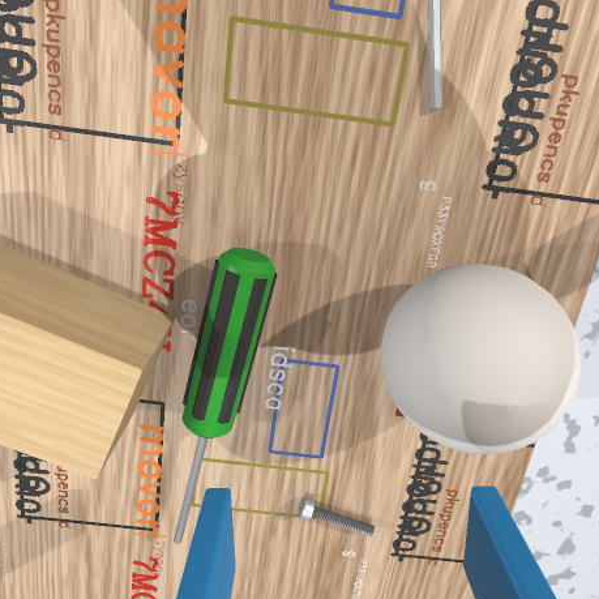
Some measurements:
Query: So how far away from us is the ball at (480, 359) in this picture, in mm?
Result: Approximately 137 mm.
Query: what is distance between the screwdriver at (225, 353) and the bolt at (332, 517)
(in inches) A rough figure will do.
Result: I get 4 in.
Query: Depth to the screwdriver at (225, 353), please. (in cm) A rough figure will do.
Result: I'd say 18 cm.
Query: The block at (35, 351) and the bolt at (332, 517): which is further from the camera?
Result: the bolt
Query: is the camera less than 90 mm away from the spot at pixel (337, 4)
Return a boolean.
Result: false
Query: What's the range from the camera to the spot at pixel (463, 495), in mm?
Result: It's roughly 228 mm from the lens.
